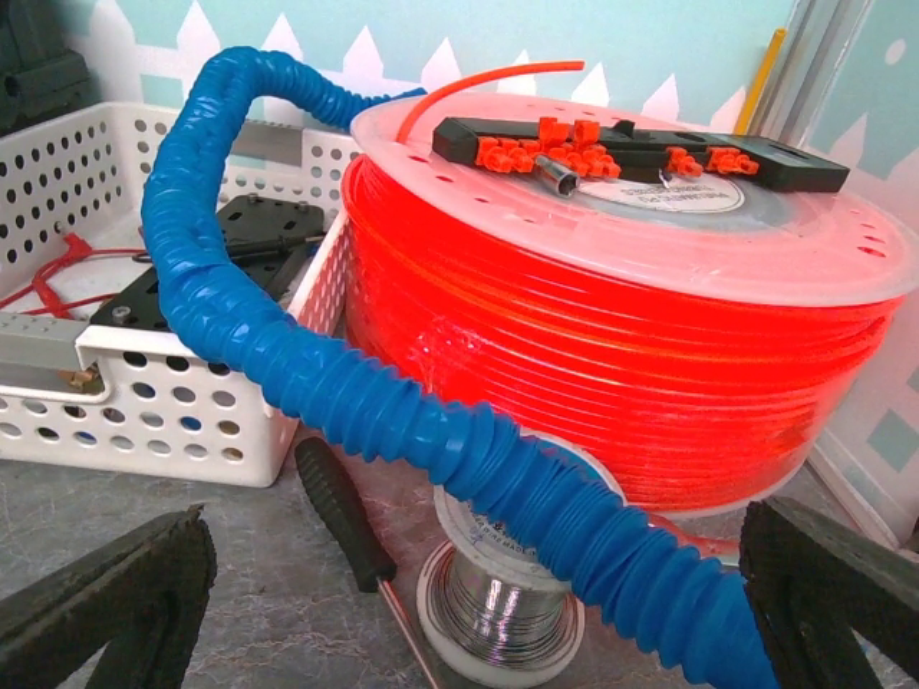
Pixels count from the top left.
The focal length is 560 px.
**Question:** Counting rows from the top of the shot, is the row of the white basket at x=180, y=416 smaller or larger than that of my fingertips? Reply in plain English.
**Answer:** The row number is smaller for the white basket at x=180, y=416.

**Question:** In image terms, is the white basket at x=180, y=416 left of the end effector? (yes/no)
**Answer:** Yes

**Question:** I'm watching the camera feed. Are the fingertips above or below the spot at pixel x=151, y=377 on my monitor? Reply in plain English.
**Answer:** In the image, the fingertips are below the spot at pixel x=151, y=377.

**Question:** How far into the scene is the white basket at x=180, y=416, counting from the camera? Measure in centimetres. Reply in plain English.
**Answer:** That's 20.9 centimeters.

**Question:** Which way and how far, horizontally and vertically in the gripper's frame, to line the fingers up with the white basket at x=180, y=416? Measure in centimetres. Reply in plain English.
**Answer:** Move the gripper 10.7 centimeters to the left and 4.7 centimeters down.

